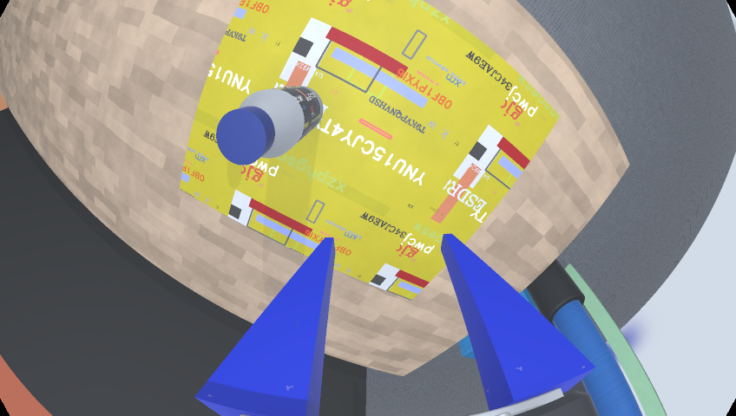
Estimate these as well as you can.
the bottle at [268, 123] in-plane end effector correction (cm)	left by 6.1; up by 5.3
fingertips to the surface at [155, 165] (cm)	31.6
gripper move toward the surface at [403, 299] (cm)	right by 4.0; down by 20.2; forward by 13.6
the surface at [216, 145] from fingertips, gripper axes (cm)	left by 17.0; up by 1.6; forward by 14.5
